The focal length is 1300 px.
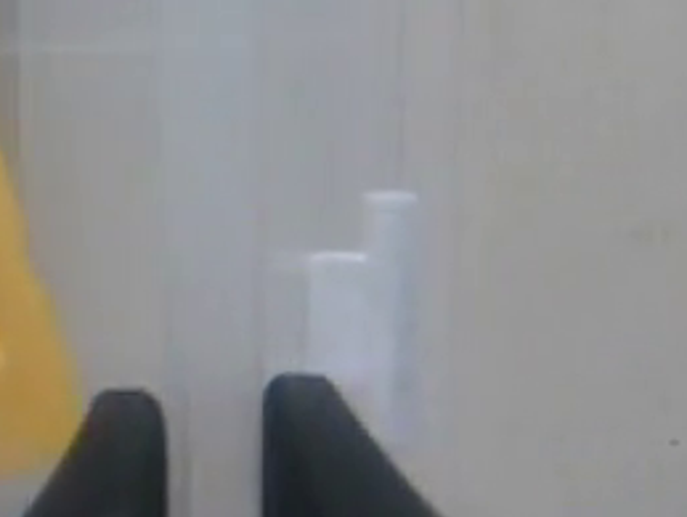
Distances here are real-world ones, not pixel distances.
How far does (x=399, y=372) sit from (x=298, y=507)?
0.776 feet

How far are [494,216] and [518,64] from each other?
38 millimetres

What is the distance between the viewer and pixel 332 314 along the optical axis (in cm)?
33.3

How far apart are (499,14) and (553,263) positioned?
63 millimetres

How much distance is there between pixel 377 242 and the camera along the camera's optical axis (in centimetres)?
33.5

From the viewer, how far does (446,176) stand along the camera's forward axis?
1.104 feet

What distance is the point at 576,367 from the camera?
327mm

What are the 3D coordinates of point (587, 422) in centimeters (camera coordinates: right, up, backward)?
(5.8, -4.0, -32.7)

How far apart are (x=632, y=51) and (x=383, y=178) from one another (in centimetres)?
6.7

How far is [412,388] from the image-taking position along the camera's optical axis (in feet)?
1.107

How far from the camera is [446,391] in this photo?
0.338 meters

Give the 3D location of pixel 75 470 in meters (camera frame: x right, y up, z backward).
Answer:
(-0.022, -0.017, -0.106)

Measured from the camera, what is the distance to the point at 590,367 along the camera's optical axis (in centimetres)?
32.6

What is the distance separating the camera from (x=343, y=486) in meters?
0.103

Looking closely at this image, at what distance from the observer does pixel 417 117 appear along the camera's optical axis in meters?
0.337

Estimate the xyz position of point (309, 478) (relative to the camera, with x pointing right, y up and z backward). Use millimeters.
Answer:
(-3, -18, -105)
